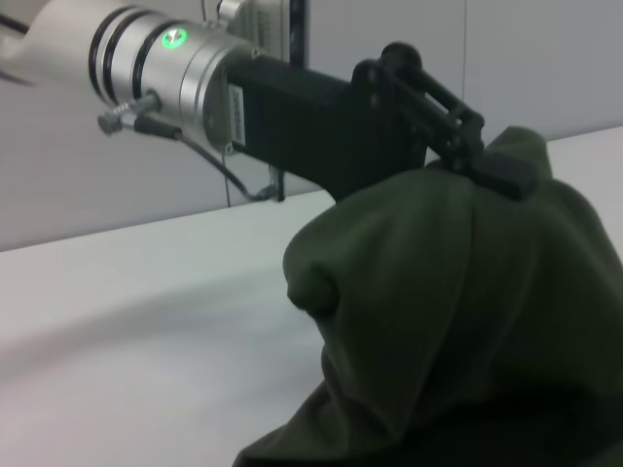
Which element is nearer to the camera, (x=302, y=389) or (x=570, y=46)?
(x=302, y=389)

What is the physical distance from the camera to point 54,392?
417mm

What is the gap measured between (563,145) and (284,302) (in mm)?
667

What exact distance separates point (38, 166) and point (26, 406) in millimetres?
362

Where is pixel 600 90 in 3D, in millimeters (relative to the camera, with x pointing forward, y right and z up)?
(1026, 488, 249)

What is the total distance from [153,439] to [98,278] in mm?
278

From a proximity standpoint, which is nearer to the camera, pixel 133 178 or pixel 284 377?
pixel 284 377

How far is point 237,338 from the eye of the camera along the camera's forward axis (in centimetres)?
46.7

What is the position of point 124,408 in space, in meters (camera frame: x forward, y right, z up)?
(0.394, -0.128, -0.115)

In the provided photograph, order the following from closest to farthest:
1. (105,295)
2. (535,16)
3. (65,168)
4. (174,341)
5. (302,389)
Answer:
(302,389)
(174,341)
(105,295)
(65,168)
(535,16)

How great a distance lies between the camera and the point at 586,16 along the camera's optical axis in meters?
0.956

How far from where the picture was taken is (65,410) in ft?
1.300

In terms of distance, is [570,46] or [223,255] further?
[570,46]

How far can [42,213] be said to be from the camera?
70.1 centimetres

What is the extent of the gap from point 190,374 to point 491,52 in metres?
0.707

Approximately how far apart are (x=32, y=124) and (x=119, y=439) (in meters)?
0.439

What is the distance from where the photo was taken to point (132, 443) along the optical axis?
1.180 ft

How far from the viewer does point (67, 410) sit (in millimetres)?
396

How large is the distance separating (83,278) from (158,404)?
0.833 feet

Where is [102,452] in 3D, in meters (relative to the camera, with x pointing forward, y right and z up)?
(0.353, -0.127, -0.129)

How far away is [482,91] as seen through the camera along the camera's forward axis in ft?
3.032

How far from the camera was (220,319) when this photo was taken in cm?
49.8

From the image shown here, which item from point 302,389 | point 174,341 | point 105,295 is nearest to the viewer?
point 302,389
